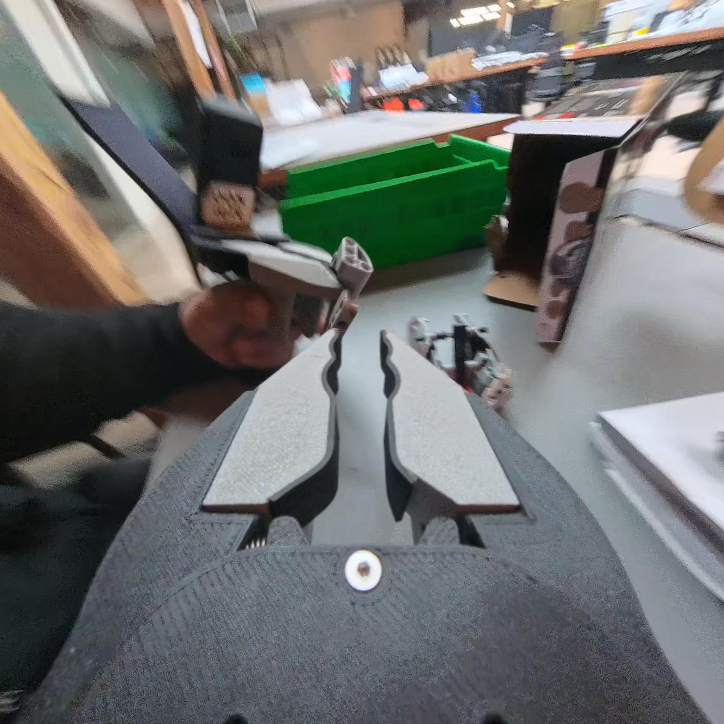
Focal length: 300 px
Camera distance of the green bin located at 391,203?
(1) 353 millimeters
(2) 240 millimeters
1
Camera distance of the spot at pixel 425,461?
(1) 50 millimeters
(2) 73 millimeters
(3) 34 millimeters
2
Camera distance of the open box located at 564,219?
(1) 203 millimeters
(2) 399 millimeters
1
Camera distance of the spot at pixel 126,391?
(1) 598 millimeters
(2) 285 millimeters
2
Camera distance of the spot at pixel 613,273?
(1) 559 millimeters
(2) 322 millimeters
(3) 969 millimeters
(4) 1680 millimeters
2
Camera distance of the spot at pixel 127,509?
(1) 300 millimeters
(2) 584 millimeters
1
